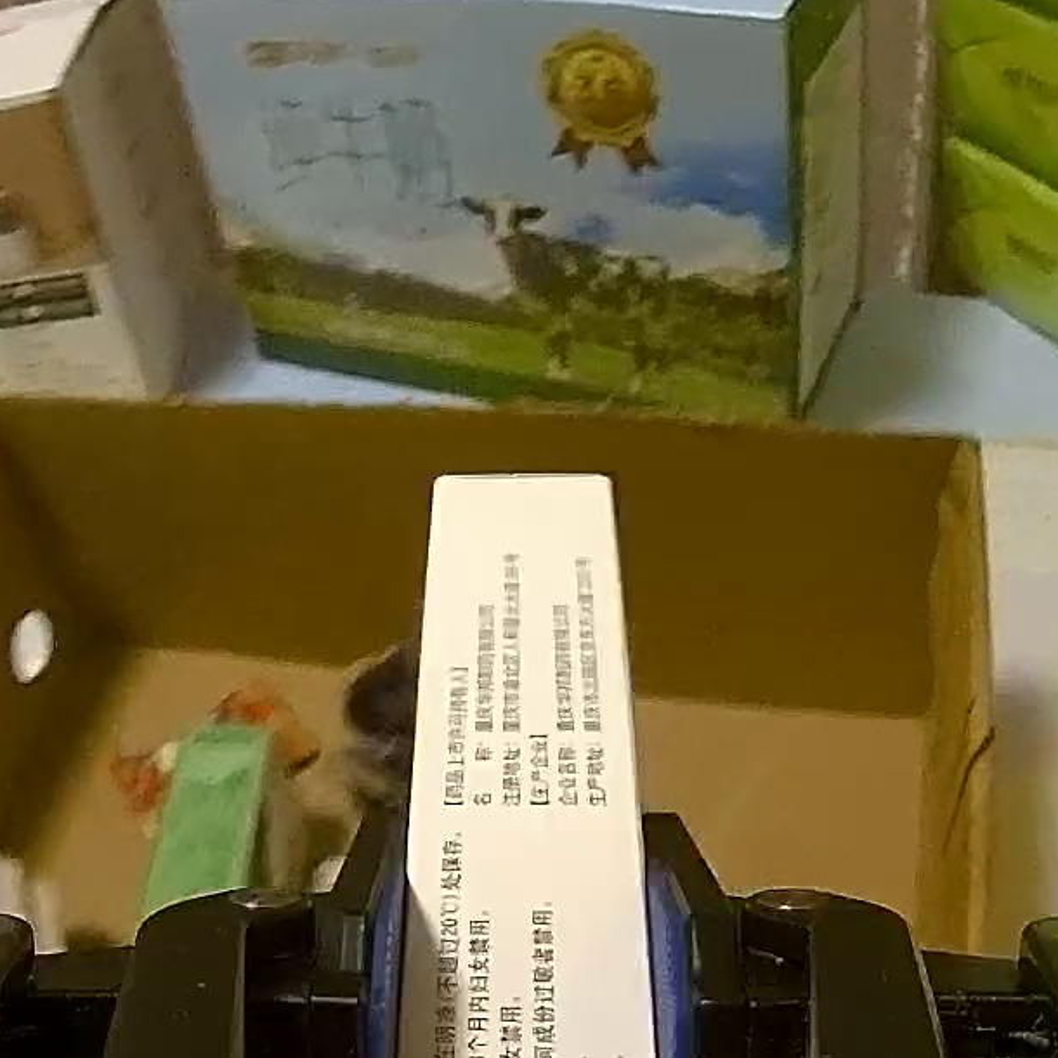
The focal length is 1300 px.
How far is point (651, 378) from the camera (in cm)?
53.8
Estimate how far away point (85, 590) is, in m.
0.482
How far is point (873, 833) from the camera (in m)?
0.404
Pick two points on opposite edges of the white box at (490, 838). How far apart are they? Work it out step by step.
Physical size ≈ 2.3 cm
Opposite edges: (408, 838), (639, 838)
Apparent size = 639 − 408 = 231 px
